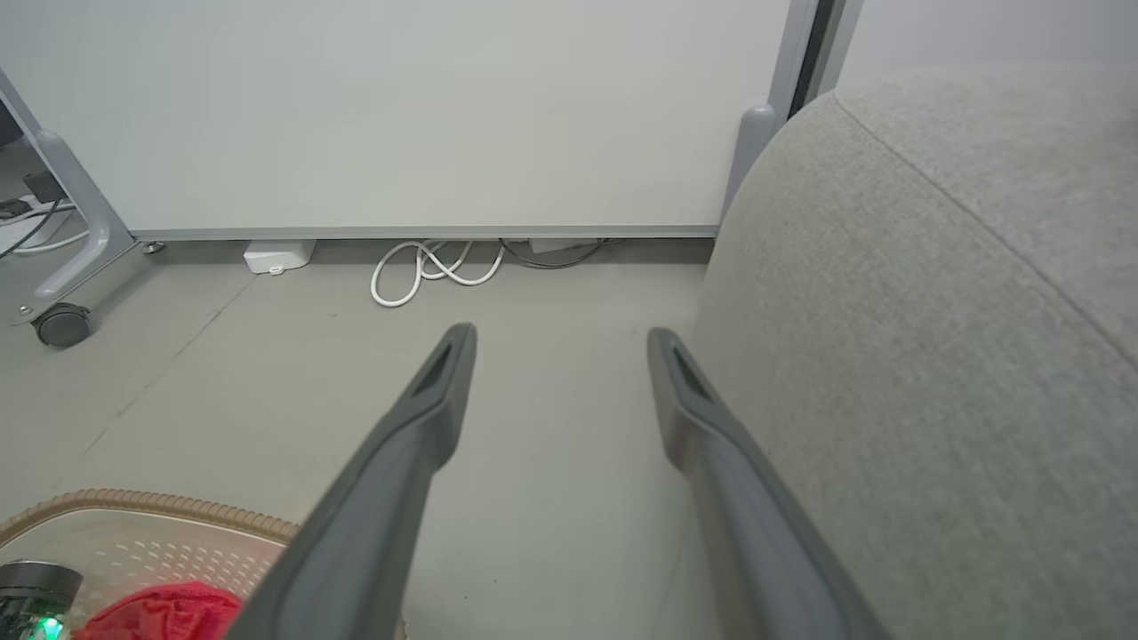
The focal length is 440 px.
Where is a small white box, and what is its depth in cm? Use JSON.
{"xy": [279, 256], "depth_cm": 70.0}
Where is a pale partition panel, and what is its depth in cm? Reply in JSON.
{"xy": [400, 107], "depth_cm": 52.8}
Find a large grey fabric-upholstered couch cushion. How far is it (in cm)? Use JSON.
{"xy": [933, 356], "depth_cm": 12.2}
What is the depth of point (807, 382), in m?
0.17
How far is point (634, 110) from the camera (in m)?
0.52
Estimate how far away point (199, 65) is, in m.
0.50
